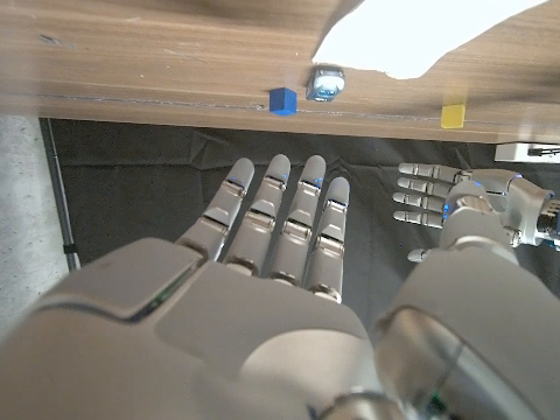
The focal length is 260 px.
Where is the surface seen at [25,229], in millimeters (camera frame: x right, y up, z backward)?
(-658, -49, -752)

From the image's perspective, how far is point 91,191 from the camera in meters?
0.761

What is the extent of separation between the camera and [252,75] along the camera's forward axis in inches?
11.40

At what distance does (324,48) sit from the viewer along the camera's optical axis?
0.695 ft

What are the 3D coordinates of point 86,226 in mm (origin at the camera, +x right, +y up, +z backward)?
(-528, -45, -780)

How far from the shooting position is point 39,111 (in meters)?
0.604

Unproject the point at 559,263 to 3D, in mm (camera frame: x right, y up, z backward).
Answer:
(810, -142, -663)

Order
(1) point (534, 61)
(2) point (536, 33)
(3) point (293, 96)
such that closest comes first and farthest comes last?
(2) point (536, 33)
(1) point (534, 61)
(3) point (293, 96)

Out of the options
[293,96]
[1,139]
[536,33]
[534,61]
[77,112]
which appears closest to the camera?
[536,33]

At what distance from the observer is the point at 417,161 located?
705mm

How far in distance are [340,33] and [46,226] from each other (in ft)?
3.056

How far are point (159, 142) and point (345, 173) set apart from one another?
50.5cm

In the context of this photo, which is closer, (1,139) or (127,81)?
(127,81)

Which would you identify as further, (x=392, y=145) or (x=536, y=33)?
(x=392, y=145)

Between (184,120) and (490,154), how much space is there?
0.826 m

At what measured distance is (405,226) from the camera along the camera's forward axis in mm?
725

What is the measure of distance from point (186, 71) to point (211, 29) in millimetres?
106

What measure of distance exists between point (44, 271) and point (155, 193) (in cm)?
39.0

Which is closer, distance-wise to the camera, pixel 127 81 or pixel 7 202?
pixel 127 81

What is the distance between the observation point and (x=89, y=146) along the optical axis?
0.739 m

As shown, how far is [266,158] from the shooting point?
716 mm

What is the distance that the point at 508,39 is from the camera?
176mm

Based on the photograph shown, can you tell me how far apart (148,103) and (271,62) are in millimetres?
296
